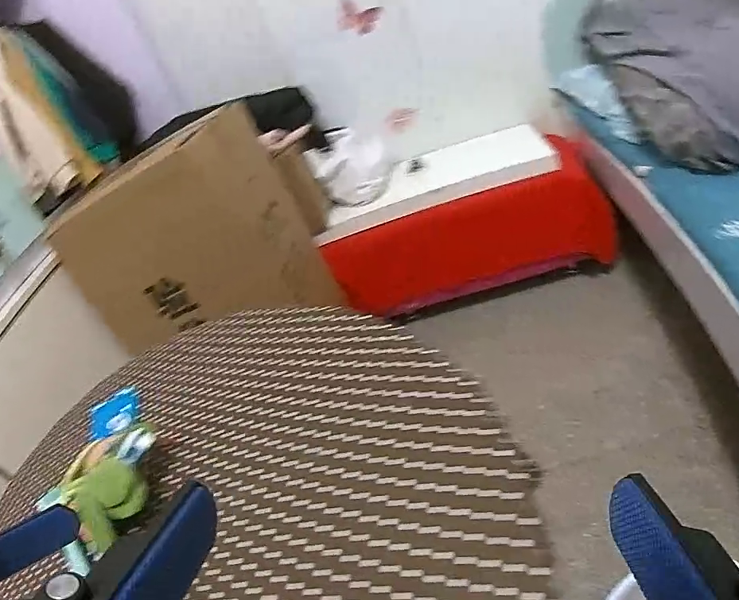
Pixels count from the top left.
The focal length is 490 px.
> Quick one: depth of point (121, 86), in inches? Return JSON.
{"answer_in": 50.4}
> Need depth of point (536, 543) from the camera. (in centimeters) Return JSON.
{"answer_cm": 18.8}
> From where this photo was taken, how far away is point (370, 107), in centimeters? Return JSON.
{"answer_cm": 145.0}
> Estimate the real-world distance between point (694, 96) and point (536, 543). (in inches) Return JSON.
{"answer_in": 36.6}
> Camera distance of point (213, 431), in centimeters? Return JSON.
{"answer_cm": 34.6}
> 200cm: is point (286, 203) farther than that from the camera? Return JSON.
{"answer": false}
